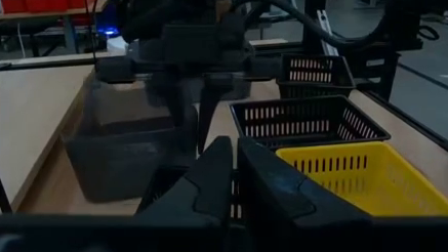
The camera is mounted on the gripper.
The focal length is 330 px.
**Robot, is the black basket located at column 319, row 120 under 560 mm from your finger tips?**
Yes

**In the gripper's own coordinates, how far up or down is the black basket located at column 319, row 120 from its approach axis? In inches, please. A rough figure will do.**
For the arm to point straight at the black basket located at column 319, row 120, its up/down shift in the end effector's frame is 5 in down.

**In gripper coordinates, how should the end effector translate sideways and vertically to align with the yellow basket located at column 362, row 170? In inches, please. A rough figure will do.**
It's 6 in to the right and 5 in down in the gripper's frame.

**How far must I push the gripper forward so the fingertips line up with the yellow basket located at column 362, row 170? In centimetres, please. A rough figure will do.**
About 19 cm, forward only.

